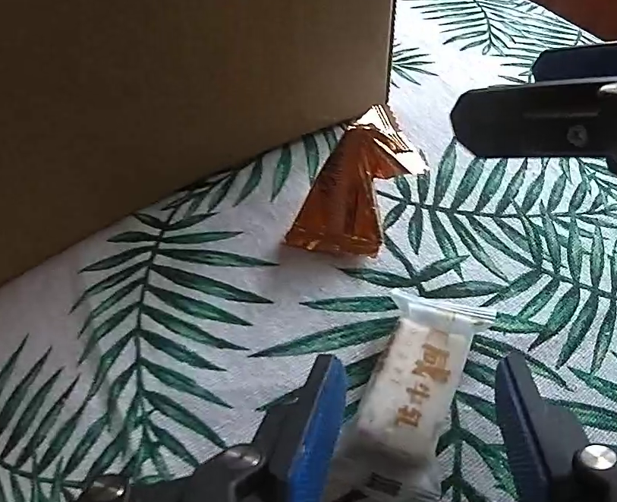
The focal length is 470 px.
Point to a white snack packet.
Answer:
[419, 405]

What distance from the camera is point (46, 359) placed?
162 millimetres

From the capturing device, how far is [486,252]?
171 mm

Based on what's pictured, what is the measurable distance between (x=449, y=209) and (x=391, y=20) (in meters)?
0.091

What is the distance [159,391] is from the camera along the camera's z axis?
5.92 inches

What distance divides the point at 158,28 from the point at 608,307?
0.195 metres

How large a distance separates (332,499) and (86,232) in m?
0.150

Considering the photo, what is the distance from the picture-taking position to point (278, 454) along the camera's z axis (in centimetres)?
8.6

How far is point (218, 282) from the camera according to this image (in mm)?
176

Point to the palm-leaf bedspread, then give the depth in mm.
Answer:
[577, 289], 155 mm

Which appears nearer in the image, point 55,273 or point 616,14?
point 55,273

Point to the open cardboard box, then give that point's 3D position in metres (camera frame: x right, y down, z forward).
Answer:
(108, 47), at (-0.073, -0.068, 0.141)

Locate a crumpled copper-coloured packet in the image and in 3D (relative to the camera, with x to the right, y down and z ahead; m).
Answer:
(342, 200), at (0.012, -0.018, 0.165)

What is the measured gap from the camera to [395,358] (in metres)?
0.131

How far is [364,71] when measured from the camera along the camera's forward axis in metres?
0.207

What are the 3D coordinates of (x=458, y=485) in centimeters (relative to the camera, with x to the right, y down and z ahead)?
(4.1, 7.0, 12.0)

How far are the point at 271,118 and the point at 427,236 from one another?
87mm

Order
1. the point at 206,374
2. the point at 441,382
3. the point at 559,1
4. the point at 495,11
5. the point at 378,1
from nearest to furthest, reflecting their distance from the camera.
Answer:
1. the point at 441,382
2. the point at 206,374
3. the point at 378,1
4. the point at 495,11
5. the point at 559,1

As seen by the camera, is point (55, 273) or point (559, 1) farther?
point (559, 1)

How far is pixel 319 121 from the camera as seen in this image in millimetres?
217

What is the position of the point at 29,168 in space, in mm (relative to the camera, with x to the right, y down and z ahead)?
(-111, -30, 157)
